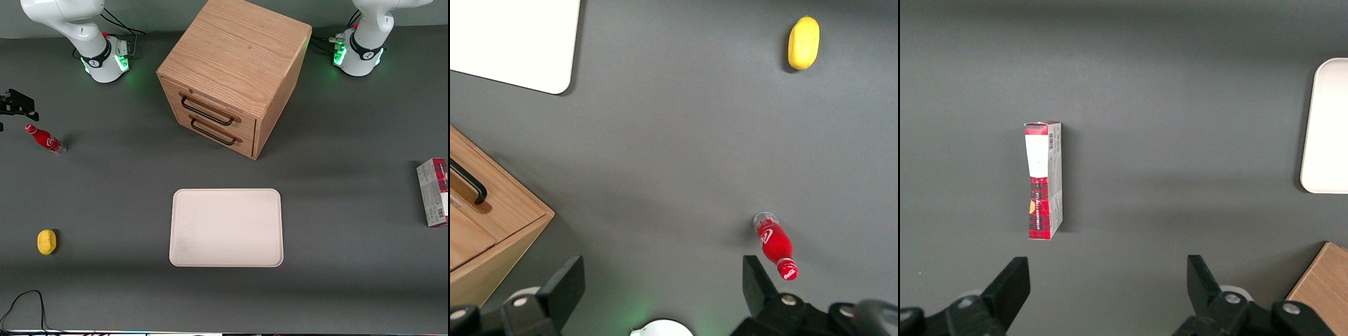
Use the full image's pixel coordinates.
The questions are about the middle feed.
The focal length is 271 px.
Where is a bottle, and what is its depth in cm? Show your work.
Position in the image: (775, 245)
Endpoints: (764, 254), (789, 238)
Apparent span = √((789 − 764)² + (254 − 238)²) = 30 px
Physical span ≈ 5.1 cm
Distance = focal length × physical span ÷ apparent span = 271 × 5.1 ÷ 30 = 46.1 cm
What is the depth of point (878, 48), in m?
0.487
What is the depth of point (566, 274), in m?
0.119
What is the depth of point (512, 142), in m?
0.587
